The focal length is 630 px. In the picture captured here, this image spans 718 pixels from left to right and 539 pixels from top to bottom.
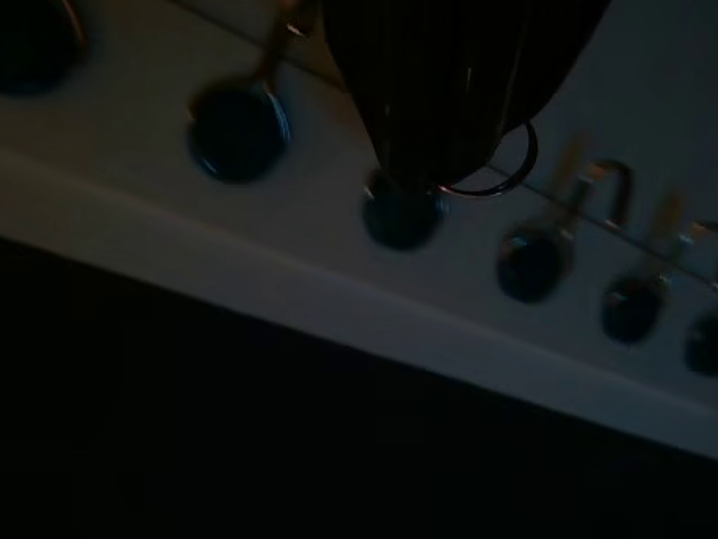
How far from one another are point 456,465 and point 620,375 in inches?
2.35

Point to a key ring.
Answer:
(492, 174)

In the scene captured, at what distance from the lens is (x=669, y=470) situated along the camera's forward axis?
21.3 cm

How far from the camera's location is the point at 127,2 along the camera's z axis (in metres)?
0.118

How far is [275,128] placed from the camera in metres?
0.133

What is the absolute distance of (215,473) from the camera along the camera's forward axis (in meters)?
0.151

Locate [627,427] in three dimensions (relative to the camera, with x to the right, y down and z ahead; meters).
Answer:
(0.086, 0.051, 0.199)

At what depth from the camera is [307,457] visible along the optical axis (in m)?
0.159

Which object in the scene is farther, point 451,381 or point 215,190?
point 451,381

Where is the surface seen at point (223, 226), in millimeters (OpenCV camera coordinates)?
(-29, -9, 137)

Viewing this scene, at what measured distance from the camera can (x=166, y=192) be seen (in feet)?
0.429

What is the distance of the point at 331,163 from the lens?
14.1 centimetres

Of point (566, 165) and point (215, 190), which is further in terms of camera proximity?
point (566, 165)

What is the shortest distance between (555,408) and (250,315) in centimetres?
9.8

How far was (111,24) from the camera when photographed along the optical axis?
0.118 metres

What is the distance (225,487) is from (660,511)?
0.508 feet

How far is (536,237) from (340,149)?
0.061 meters

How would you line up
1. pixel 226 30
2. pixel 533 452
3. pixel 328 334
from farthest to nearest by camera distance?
pixel 533 452, pixel 328 334, pixel 226 30
